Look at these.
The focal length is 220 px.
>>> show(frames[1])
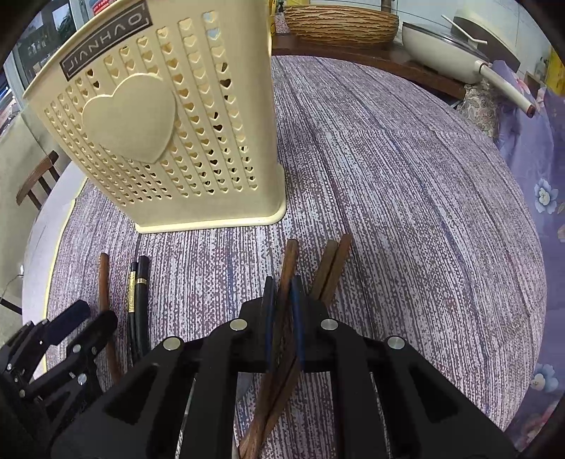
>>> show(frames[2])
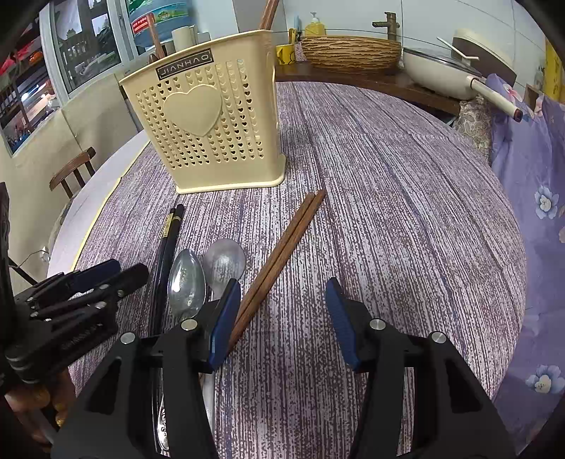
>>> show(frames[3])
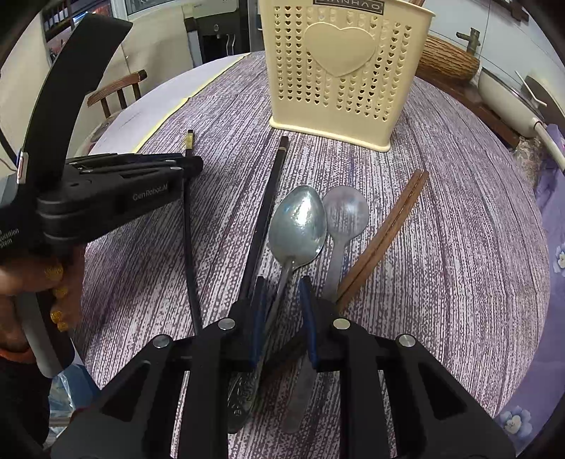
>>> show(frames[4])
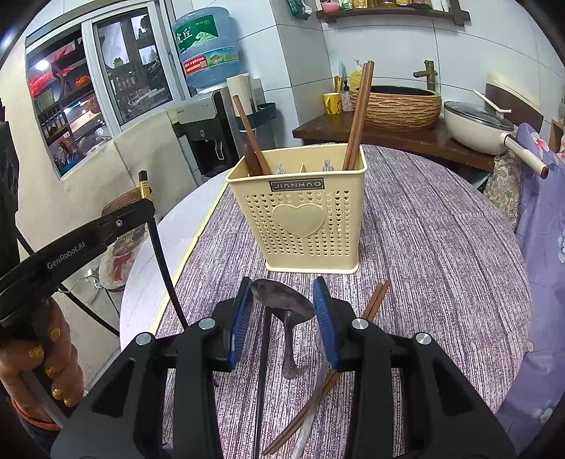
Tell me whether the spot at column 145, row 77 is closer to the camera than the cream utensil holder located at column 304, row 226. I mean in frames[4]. No.
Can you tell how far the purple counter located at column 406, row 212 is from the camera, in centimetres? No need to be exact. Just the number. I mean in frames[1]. 15
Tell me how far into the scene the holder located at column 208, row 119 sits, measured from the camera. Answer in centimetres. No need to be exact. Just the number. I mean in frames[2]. 16
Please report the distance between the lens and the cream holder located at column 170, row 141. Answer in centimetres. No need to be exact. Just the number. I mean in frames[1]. 9
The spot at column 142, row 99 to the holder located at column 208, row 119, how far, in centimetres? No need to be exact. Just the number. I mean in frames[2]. 7
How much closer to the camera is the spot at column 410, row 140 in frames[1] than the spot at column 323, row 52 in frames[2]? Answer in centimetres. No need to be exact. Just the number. 32
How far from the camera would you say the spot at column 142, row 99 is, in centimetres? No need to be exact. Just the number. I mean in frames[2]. 14
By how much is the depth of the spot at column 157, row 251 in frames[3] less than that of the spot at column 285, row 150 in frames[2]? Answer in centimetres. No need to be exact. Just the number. 12
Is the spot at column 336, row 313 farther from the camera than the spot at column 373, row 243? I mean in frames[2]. No.
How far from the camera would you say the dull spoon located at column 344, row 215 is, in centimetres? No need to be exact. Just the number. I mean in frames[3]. 14
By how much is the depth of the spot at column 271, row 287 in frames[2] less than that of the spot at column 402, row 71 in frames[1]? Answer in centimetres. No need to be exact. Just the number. 23
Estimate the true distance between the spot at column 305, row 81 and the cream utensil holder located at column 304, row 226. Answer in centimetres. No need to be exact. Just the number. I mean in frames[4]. 87
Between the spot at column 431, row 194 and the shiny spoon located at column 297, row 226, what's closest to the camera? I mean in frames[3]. shiny spoon located at column 297, row 226
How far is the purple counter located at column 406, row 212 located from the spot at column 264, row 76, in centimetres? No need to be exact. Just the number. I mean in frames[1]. 14
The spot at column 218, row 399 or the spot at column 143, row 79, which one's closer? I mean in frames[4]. spot at column 218, row 399
